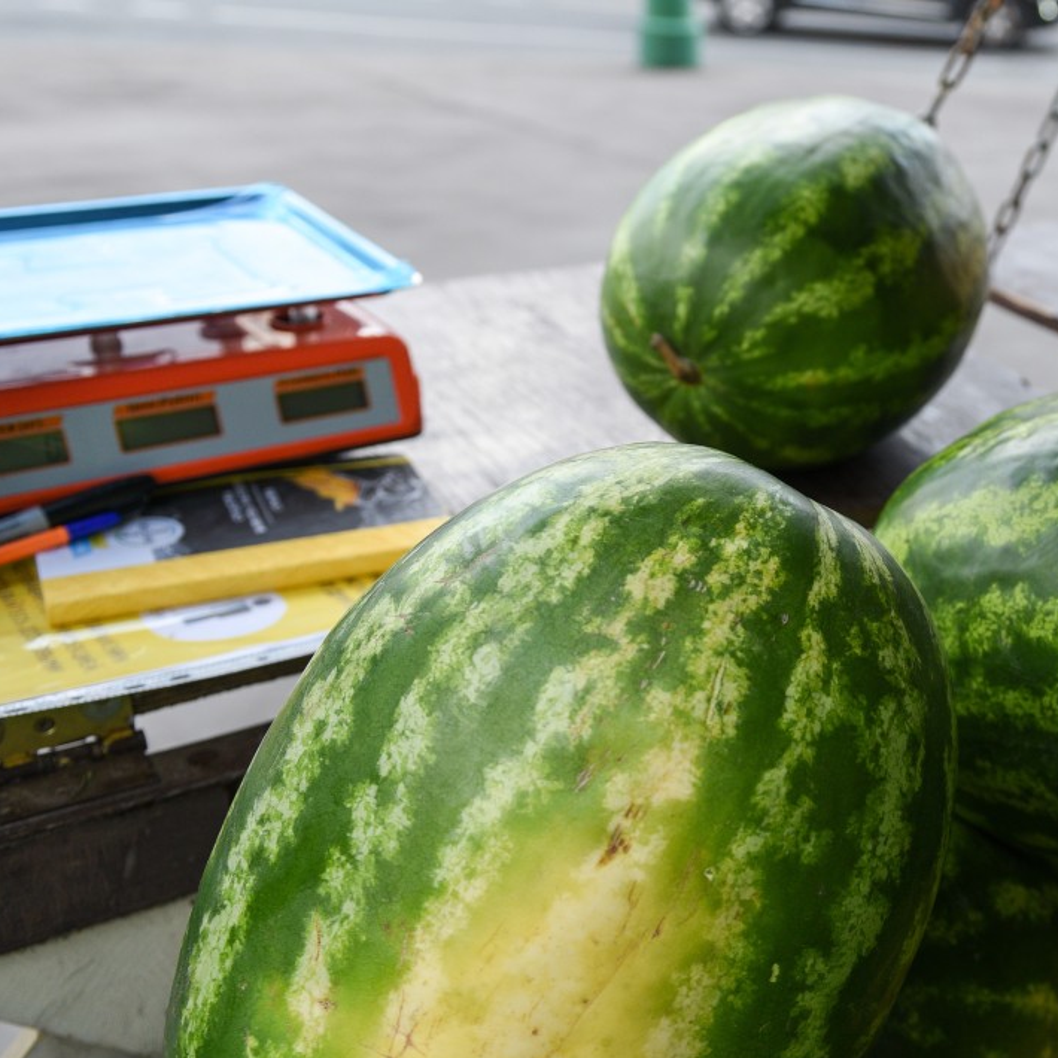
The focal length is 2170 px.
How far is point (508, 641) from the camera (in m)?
0.799
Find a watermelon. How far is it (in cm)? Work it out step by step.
Location: (796, 279)
Opposite edges: (631, 395), (961, 170)
Span in pixels = sqrt((961 - 631)^2 + (395 - 170)^2) = 399 px
Actual span ≈ 21.3 cm
Distance from the camera = focal length * actual span / span in pixels = 2170 * 21.3 / 399 = 115.8 cm
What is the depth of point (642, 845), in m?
0.775
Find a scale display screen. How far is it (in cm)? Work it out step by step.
Location: (166, 422)
Opposite edges: (115, 429), (219, 415)
Span in pixels = sqrt((219 - 115)^2 + (429 - 415)^2) = 105 px
Actual span ≈ 5.5 cm
Distance from the camera = focal length * actual span / span in pixels = 2170 * 5.5 / 105 = 113.7 cm
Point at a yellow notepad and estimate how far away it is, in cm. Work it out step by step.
Location: (243, 538)
Opposite edges: (42, 584), (429, 496)
Span in pixels = sqrt((429 - 42)^2 + (584 - 496)^2) = 397 px
Actual span ≈ 20.2 cm
Distance from the camera = focal length * actual span / span in pixels = 2170 * 20.2 / 397 = 110.4 cm
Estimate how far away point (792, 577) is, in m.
0.817
